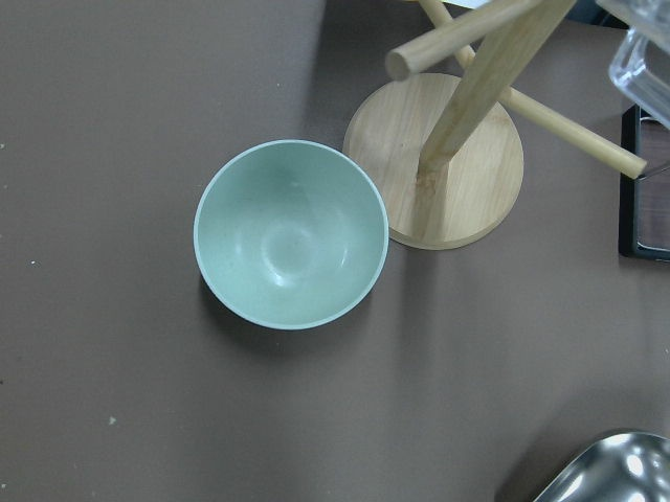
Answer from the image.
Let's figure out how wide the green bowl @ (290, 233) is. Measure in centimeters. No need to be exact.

About 13 centimeters

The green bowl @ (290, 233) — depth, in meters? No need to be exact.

About 0.38 meters

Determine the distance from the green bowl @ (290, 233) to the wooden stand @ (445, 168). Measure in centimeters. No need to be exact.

About 14 centimeters

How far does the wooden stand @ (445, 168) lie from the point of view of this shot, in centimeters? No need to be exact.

About 39 centimeters

